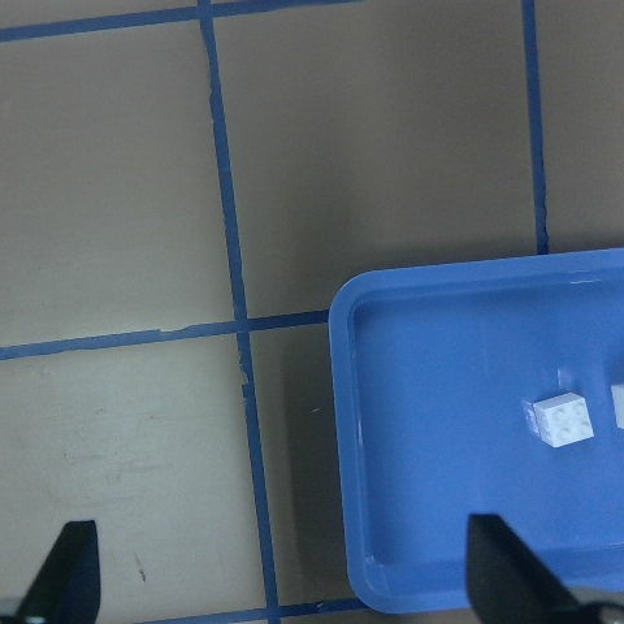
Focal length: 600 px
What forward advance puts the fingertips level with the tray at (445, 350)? about 31.8 cm
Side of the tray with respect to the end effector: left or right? right
